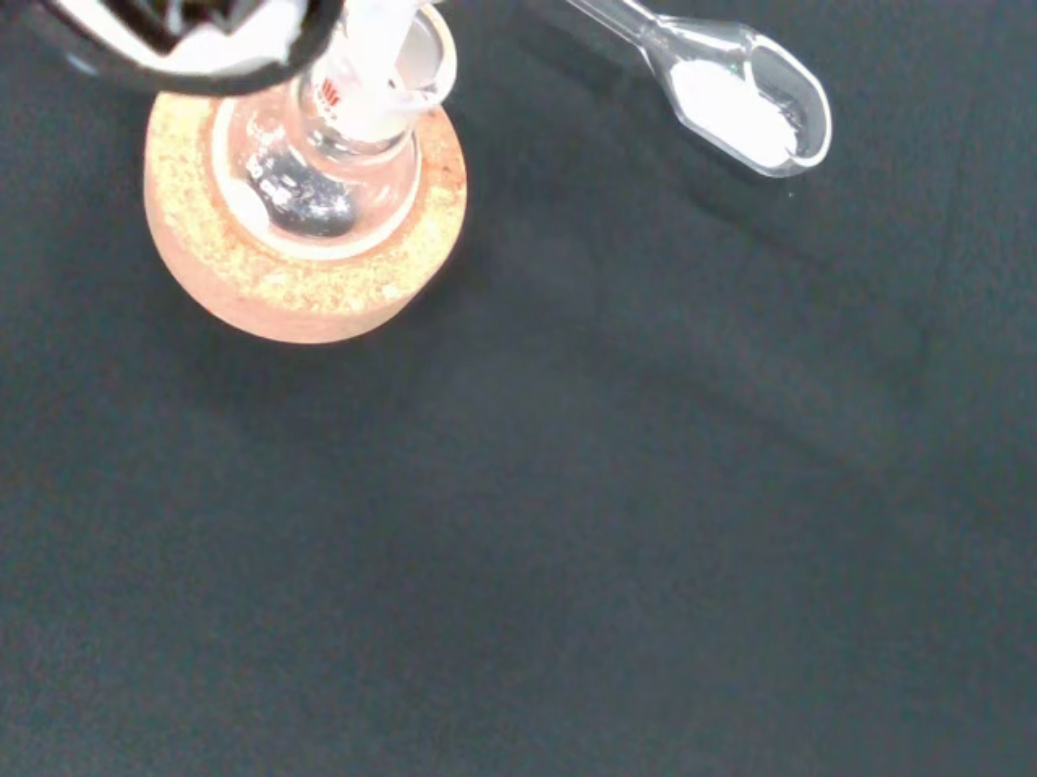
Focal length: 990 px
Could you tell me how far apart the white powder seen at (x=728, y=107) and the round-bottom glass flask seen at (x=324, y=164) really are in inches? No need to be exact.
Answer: 6
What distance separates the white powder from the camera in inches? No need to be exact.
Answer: 13
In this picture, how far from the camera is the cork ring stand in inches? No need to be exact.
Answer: 9
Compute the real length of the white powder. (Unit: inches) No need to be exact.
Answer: 2
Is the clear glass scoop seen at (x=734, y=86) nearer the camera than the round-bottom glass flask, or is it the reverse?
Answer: round-bottom glass flask
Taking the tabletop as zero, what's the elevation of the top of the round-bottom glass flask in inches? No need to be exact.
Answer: 4
